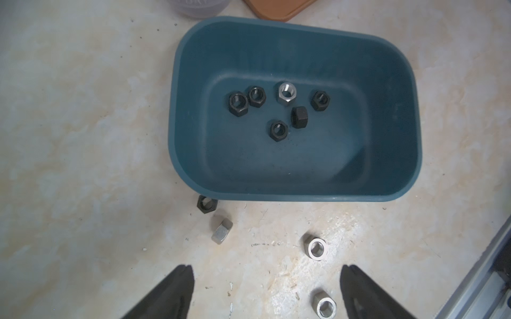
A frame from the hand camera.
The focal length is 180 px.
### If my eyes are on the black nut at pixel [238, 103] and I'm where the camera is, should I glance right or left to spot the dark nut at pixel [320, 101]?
right

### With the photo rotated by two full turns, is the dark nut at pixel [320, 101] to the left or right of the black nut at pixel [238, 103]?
right

